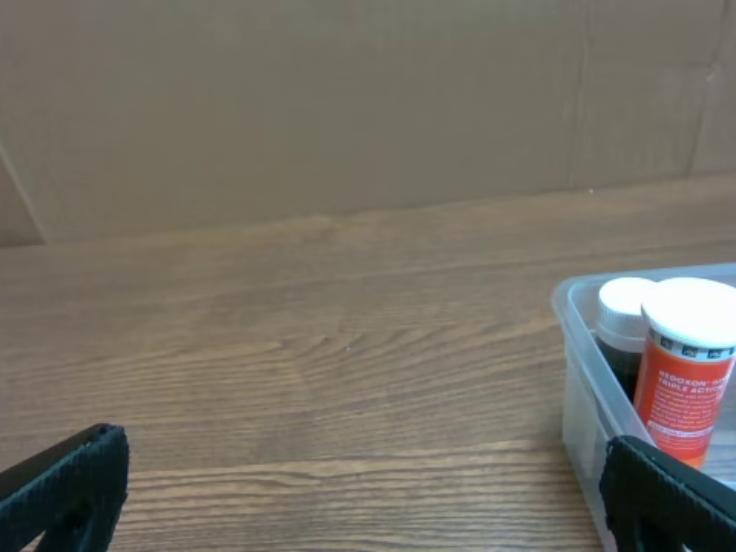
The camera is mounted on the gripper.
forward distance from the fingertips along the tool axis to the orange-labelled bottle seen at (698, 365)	6.1 centimetres
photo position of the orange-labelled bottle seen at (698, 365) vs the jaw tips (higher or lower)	Higher
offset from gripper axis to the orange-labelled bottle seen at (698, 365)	Right by 11.0 centimetres, then down by 2.4 centimetres
